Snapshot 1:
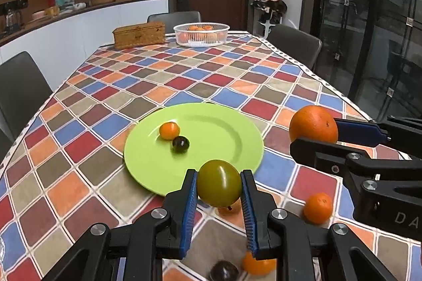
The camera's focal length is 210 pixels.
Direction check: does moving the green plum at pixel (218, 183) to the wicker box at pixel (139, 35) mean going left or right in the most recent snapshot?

Left

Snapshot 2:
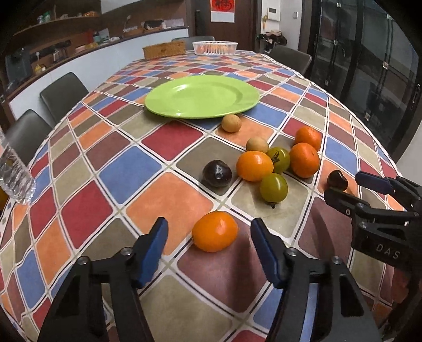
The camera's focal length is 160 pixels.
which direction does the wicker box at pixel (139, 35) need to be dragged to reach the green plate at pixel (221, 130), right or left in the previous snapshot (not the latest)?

Right

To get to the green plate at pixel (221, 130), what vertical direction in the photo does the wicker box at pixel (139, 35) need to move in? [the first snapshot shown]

Down

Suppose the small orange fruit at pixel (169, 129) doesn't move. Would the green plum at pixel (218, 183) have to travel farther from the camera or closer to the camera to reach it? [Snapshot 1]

Farther

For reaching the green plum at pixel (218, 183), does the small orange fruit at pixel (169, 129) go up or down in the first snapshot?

Down

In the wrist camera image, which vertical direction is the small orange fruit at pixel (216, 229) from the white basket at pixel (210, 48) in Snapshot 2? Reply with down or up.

Down

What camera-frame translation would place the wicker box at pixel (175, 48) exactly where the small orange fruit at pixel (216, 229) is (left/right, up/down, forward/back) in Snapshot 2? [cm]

Right by 20.7 cm / down by 81.1 cm / back by 59.8 cm

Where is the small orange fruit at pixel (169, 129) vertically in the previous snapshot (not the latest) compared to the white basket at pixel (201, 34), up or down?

Down

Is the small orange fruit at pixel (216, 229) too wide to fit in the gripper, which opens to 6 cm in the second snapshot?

Nope

